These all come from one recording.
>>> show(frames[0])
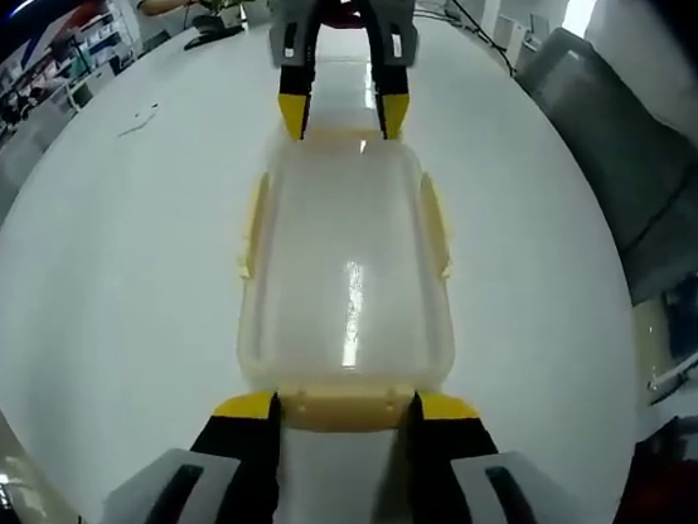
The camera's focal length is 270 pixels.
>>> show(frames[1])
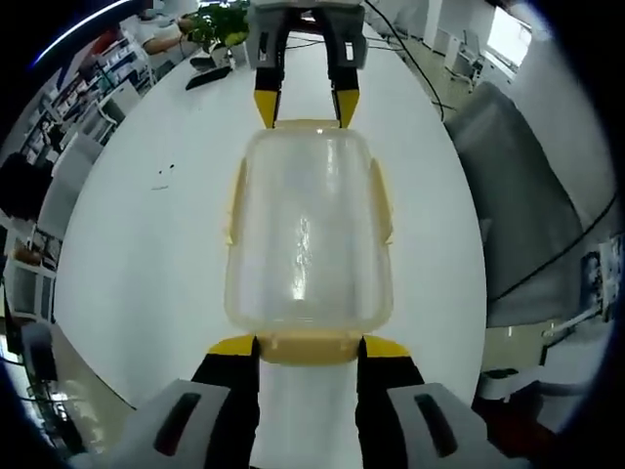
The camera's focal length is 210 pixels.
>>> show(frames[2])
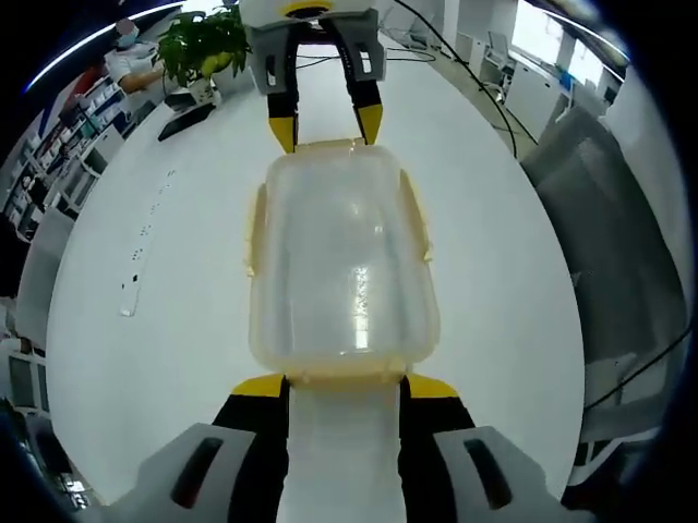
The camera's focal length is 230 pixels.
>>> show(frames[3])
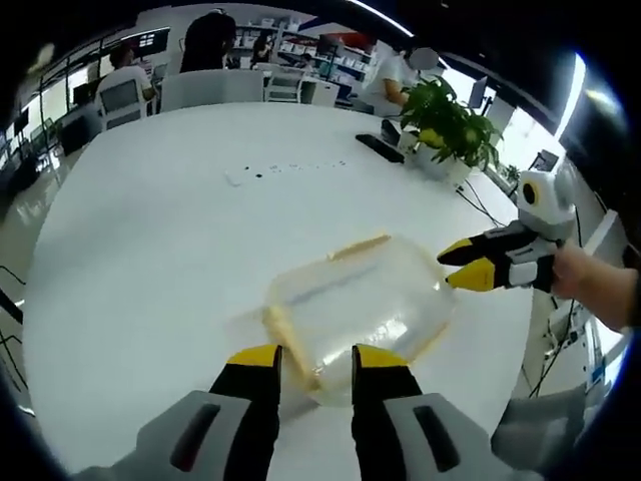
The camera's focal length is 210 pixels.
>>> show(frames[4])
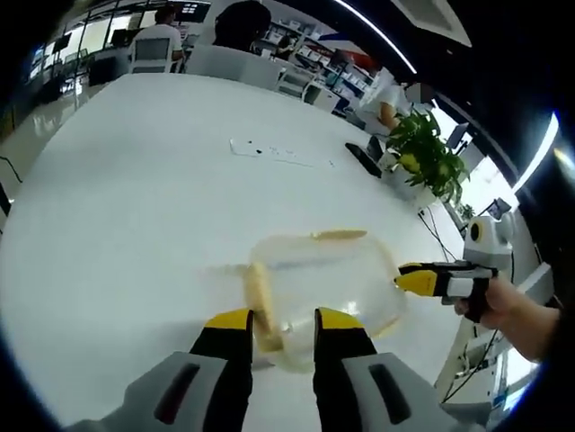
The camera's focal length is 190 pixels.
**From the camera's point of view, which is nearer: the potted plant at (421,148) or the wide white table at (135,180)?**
wide white table

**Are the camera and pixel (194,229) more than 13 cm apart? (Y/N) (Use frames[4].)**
Y

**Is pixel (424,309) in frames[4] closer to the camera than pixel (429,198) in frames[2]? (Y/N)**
N

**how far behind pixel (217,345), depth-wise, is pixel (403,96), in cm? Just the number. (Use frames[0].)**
2.6

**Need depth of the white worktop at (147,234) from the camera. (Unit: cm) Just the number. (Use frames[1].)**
29.1

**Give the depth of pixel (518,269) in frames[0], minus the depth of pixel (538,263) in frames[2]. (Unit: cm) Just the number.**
-4.3

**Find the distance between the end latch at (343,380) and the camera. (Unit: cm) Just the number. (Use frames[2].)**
10.6

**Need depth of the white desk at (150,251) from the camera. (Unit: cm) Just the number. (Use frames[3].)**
20.0

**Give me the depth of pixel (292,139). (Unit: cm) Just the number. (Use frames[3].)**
48.5

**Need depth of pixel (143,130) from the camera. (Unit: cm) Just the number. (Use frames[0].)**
24.1

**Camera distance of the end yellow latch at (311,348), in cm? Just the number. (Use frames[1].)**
10.6

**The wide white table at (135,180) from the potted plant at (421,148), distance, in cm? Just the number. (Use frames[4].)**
73.6

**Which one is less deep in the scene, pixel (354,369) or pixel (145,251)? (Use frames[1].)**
pixel (354,369)

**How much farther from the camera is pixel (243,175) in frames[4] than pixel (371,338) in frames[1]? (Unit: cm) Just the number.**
19.0

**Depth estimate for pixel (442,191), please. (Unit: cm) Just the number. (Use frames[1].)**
28.2

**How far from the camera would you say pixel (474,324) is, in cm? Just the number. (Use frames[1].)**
21.0

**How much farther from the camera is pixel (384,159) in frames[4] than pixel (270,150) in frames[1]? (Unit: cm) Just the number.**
47.9

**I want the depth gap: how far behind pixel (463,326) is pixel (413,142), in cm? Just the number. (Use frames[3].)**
36.0

